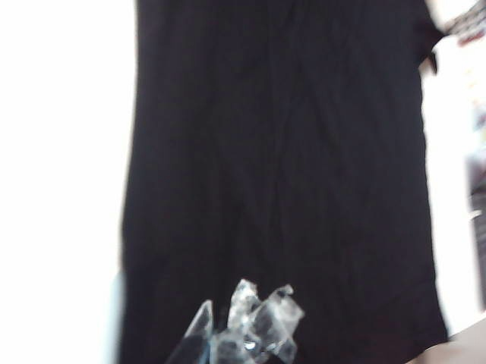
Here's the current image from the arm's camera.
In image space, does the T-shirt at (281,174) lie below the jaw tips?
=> No.
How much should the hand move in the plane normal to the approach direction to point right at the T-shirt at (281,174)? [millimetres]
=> It's 32 mm to the right and 44 mm down.
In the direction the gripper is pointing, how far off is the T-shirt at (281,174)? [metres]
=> Around 0.172 m to go.
